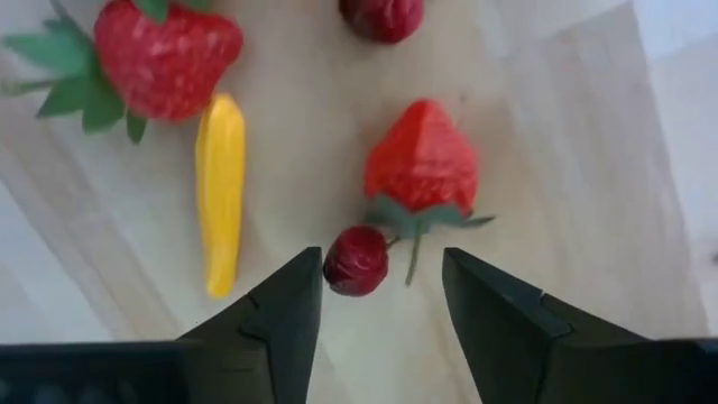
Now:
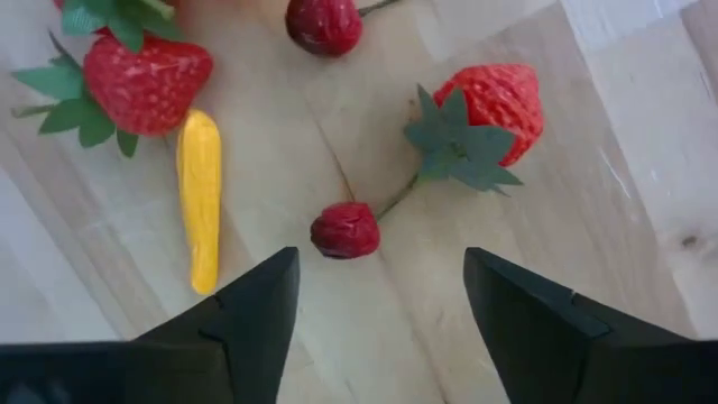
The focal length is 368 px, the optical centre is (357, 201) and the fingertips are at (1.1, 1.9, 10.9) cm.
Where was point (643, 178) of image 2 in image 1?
[687, 191]
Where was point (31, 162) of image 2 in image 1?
[13, 142]
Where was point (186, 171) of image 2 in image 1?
[208, 165]
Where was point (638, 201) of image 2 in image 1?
[679, 214]
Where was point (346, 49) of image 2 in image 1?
[401, 37]
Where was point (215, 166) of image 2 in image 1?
[239, 160]
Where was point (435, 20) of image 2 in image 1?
[498, 13]
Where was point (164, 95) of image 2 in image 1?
[191, 78]
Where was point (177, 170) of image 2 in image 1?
[196, 162]
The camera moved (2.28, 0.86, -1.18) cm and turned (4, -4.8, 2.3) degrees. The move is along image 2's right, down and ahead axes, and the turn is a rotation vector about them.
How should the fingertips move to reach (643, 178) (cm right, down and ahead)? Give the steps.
In image 1: (687, 191)
Lens distortion: small
Without the rotation = (687, 191) rotated by (-4, 4.8, -2.3) degrees = (747, 202)
Disparity in x = 747 − 643 = 104 px
Pixels from centre = 747 − 357 = 390 px
Depth = (focal length × move right − pixels from centre × move ahead) / disparity = (368 × 2.28 − 390 × (-1.18)) / 104 = (839.04 − (-460.2)) / 104 = 1299.24 / 104 = 12.5 cm
Right of the camera ≈ 9.9 cm
Down from the camera ≈ -0.8 cm
From the fingertips = (right, down, depth) − fingertips = (9.9, -0.8, 12.5) − (1.1, 1.9, 10.9) = (8.8, -2.7, 1.6) cm
Is that point where the fingertips would close? no
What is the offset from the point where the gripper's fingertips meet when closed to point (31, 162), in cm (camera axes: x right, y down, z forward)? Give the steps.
In image 1: (13, 142)
Lens distortion: small
Without the rotation = (13, 142) rotated by (-4, 4.8, -2.3) degrees = (67, 183)
Disparity in x = 67 − 31 = 36 px
Pixels from centre = 67 − 357 = -290 px
Depth = (focal length × move right − pixels from centre × move ahead) / disparity = (368 × 2.28 − (-290) × (-1.18)) / 36 = (839.04 − 342.2) / 36 = 496.84 / 36 = 13.8 cm
Right of the camera ≈ -12.4 cm
Down from the camera ≈ -1.5 cm
From the fingertips = (right, down, depth) − fingertips = (-12.4, -1.5, 13.8) − (1.1, 1.9, 10.9) = (-13.5, -3.4, 2.9) cm
Is that point where the fingertips would close? no
